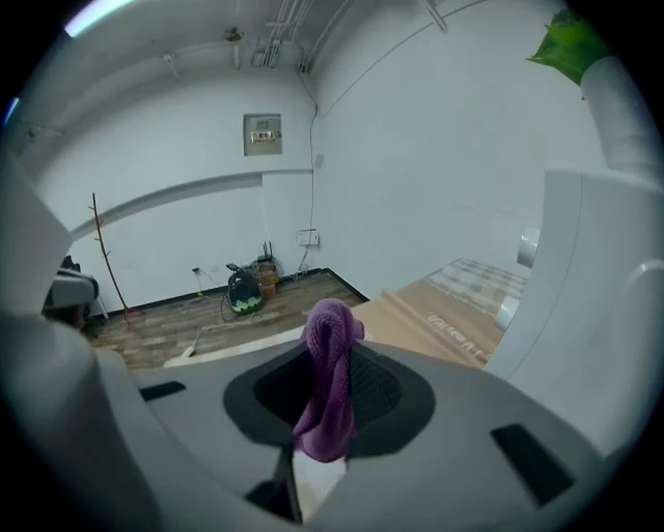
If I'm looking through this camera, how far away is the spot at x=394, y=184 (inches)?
Roughly 37.0 in

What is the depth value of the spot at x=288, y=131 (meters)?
Roughly 1.581 m

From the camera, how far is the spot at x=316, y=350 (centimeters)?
Roughly 8.4 cm

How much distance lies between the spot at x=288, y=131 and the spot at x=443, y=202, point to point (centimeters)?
Roughly 195.7 cm

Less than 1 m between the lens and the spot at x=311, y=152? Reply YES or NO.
NO

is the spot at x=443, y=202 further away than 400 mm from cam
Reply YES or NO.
YES

